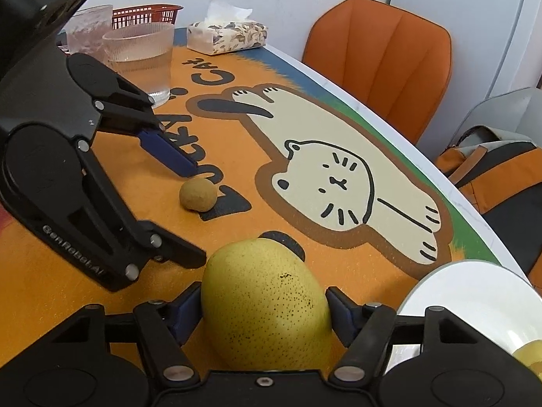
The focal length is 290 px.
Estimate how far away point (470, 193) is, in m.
0.415
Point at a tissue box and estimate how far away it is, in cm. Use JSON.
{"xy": [209, 39], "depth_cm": 45.2}
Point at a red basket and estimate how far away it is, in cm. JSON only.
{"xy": [153, 13], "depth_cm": 48.7}
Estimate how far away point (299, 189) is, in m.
0.255
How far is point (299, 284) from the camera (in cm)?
11.6
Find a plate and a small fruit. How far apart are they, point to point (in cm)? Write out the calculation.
Plate: at (489, 297), depth ≈ 16.6 cm
Small fruit: at (266, 311), depth ≈ 10.6 cm
Offset across the image ≈ 17.1 cm
Depth offset = 16.6 − 10.6 = 6.0 cm
Distance = √(offset across the image² + depth offset²) = √(17.1² + 6.0²) = 18.1 cm
